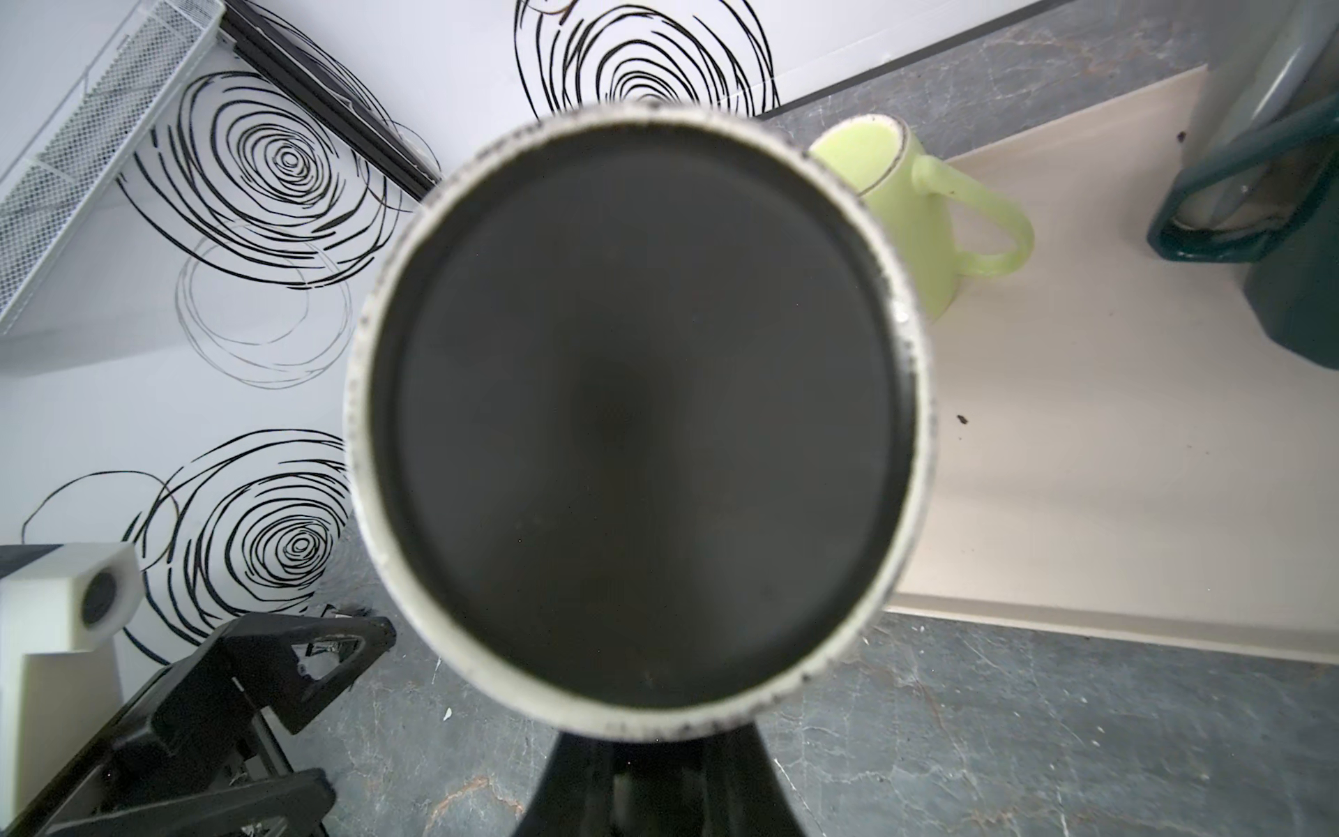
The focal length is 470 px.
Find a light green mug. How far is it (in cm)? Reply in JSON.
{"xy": [872, 152], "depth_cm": 22.8}
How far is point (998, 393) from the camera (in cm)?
25.0
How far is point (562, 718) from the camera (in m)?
0.057
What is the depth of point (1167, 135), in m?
0.252
